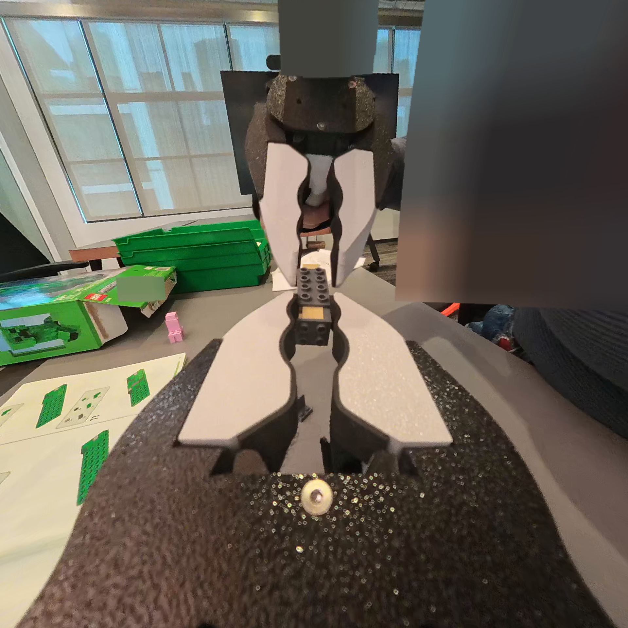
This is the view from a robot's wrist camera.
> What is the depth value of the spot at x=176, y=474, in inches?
Approx. 2.2 inches
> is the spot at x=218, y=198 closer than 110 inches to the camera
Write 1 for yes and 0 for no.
0
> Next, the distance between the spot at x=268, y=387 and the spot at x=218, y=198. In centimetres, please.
Approx. 431.8 centimetres
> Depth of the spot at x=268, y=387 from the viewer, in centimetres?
Approx. 7.7 centimetres
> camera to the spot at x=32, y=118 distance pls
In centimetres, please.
Approx. 301.6 centimetres
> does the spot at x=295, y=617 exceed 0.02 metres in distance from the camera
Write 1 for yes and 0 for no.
1
